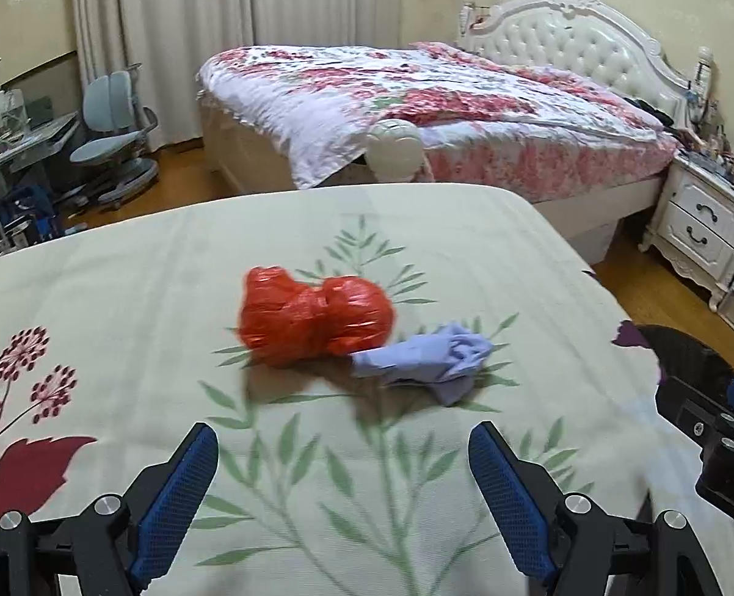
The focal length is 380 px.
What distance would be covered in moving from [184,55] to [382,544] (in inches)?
112.86

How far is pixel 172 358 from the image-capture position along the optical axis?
187 millimetres

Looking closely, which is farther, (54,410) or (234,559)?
(54,410)

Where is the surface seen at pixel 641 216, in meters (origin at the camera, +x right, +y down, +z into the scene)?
(1.452, -0.463, 1.574)

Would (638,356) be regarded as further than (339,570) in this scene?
Yes

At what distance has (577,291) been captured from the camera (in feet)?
0.82

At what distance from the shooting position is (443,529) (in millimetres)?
126

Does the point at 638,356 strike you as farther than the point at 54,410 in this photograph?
Yes

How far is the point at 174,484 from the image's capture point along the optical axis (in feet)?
0.26

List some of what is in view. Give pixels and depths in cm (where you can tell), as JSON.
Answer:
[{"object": "floral tablecloth", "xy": [99, 315], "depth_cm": 21.2}, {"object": "crumpled lilac glove", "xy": [426, 358], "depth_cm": 16.8}, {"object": "desk chair", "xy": [113, 142], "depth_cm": 167.2}, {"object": "crumpled red plastic bag", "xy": [316, 318], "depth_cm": 17.1}, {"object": "white nightstand", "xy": [704, 223]}, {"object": "flowered quilt", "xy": [435, 107], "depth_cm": 62.8}]

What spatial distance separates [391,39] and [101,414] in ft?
11.31

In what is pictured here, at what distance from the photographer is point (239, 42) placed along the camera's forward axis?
6.978 ft

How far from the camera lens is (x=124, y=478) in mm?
130

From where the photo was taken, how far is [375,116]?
0.58 metres

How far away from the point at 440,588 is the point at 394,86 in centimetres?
85.7

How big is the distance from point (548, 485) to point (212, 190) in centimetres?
210.2

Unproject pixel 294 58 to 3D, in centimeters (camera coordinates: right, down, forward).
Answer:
(-34.8, -124.2, 163.6)

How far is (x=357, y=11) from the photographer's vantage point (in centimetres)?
238.9
